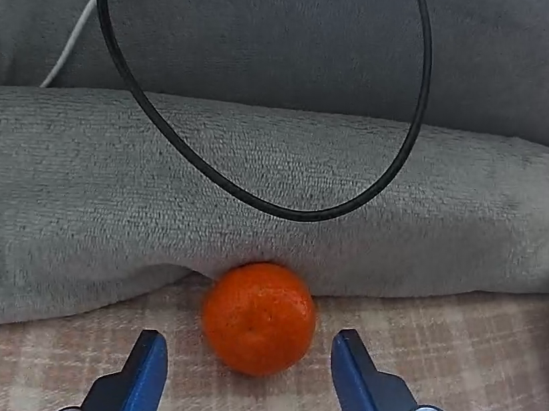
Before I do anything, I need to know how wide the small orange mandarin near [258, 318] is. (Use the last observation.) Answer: approximately 40 millimetres
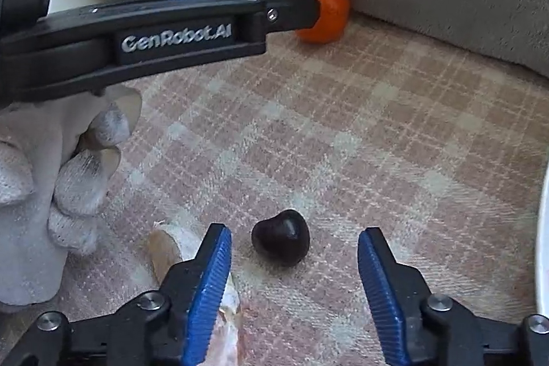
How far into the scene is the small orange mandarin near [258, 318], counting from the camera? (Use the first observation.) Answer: approximately 136 millimetres
